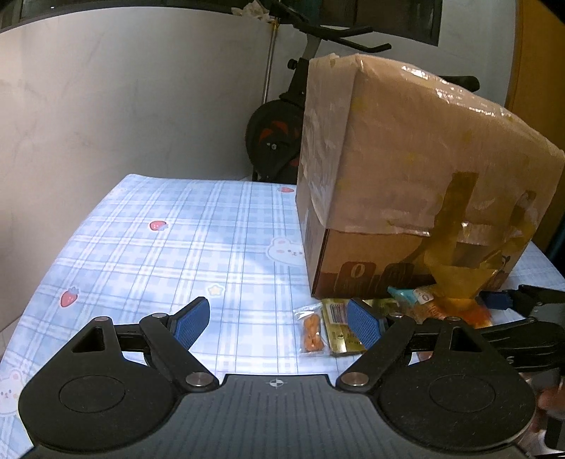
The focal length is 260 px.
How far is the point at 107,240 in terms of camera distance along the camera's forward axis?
1.051 feet

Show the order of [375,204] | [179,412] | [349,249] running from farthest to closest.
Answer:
[349,249] → [375,204] → [179,412]

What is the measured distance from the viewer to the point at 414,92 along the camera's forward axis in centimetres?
14.4

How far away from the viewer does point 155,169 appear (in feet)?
3.323

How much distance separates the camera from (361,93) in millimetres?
149

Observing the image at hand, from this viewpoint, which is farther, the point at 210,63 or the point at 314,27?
the point at 210,63

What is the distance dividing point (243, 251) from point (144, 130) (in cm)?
85.2

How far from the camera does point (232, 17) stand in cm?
94.8

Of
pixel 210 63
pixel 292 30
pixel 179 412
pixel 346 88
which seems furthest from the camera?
pixel 292 30

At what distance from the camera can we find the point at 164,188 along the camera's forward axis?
0.448m

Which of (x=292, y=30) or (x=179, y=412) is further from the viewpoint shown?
(x=292, y=30)

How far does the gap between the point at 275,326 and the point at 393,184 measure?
0.165 meters

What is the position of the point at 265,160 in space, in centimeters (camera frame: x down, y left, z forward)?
(-39.2, 6.1, 133.8)

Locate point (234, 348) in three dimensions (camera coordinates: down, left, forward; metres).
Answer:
(0.100, 0.038, 0.221)

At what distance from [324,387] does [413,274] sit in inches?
9.26

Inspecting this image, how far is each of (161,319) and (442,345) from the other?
0.102 meters

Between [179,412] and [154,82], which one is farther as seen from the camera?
[154,82]

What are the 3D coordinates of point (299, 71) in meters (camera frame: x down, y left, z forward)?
(-0.733, -0.097, 1.009)

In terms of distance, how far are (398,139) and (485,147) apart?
86 mm

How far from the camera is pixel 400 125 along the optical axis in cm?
15.9

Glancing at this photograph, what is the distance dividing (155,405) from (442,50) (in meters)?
1.407

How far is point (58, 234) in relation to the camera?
714 mm

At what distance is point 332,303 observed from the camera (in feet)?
0.855
